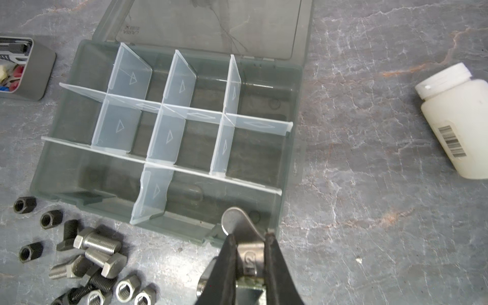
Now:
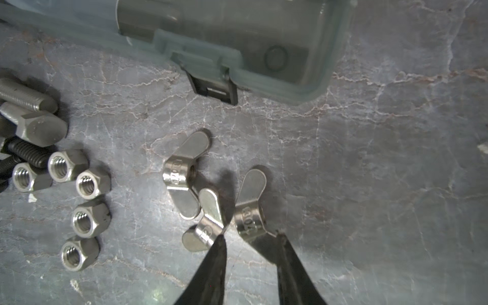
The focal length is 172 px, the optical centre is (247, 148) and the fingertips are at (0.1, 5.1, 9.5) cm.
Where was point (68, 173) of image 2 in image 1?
[130, 296]
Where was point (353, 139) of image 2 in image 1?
[298, 258]
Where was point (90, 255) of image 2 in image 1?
out of view
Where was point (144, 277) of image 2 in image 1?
out of view
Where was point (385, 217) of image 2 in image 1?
[322, 303]
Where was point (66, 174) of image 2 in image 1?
[129, 296]
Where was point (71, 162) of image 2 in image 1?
[133, 287]
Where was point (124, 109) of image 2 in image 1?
[167, 246]
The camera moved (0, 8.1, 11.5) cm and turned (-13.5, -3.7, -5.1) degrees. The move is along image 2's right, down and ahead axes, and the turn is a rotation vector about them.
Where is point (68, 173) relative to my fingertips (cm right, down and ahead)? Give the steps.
Same point in image 1: (130, 296)
Lens distortion: small
Corrected for the turn = (130, 296) rotated by (13.5, 3.7, 5.1) degrees = (152, 225)
Parallax in x = 152 − 68 = 84 px
Pixels from centre = 152 − 247 = -95 px
Depth = (focal length × move right − pixels from centre × move ahead) ÷ parallax = (172 × 0 − (-95) × 11.5) ÷ 84 = (0 − (-1092.5)) ÷ 84 = 1092.5 ÷ 84 = 13.0 cm
Right of the camera = (x − centre x) × depth ÷ focal length = (68 − 247) × 13.0 ÷ 172 = -13.5 cm
Down from the camera = (y − centre y) × depth ÷ focal length = (173 − 148) × 13.0 ÷ 172 = 1.9 cm
From the fingertips = (right, down, depth) − fingertips = (-13.5, 1.9, 13.0) − (0.1, 5.1, 9.5) = (-13.6, -3.2, 3.5) cm
Between the fingers? no
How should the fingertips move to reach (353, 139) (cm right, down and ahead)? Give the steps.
Same point in image 1: (298, 258)
Lens distortion: small, but non-square pixels can throw off triangulation
Depth by eye ≈ 10.6 cm
Right of the camera = (x − centre x) × depth ÷ focal length = (353 − 247) × 10.6 ÷ 172 = 6.5 cm
Down from the camera = (y − centre y) × depth ÷ focal length = (139 − 148) × 10.6 ÷ 172 = -0.6 cm
From the fingertips = (right, down, depth) − fingertips = (6.5, -0.6, 10.6) − (0.1, 5.1, 9.5) = (6.4, -5.7, 1.1) cm
Between the fingers? no
